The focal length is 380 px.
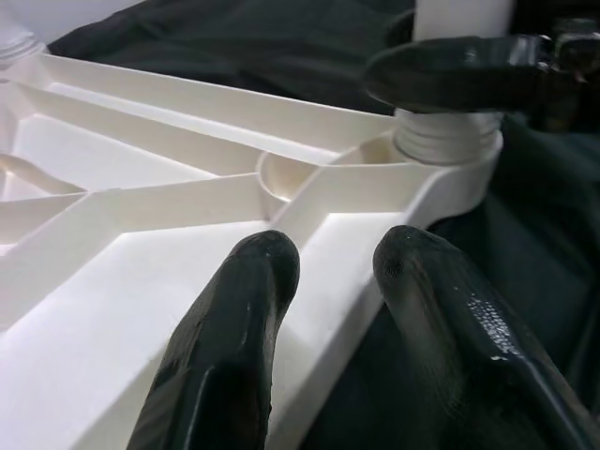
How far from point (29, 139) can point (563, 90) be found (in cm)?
34.7

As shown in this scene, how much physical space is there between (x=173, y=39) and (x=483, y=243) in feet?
1.12

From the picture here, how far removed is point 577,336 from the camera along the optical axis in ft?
0.43

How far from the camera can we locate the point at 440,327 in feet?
0.21

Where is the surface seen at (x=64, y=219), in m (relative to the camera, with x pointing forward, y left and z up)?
(0.179, 0.111, 0.003)

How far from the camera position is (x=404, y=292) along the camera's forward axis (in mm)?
80

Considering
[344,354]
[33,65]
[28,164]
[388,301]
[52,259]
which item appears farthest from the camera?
[33,65]

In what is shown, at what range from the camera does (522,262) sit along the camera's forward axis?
0.15 metres

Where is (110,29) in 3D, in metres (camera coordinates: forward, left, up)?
(0.417, 0.210, 0.215)

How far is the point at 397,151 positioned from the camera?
0.17 meters

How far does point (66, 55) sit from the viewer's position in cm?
39.5

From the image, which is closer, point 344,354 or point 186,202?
point 344,354

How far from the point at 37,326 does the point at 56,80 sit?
0.935 ft

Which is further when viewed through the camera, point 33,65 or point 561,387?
point 33,65

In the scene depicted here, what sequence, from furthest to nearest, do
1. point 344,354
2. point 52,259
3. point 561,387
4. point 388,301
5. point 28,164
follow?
point 28,164
point 52,259
point 344,354
point 388,301
point 561,387

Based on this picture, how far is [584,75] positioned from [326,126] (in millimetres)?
127

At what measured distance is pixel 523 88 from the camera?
0.11 m

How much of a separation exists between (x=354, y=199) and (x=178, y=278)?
0.09m

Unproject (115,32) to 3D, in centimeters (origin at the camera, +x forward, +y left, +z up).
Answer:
(40.7, 19.9, 20.7)

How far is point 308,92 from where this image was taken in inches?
10.30

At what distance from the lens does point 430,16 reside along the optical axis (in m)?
0.12

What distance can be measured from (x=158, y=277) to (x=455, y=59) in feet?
0.48
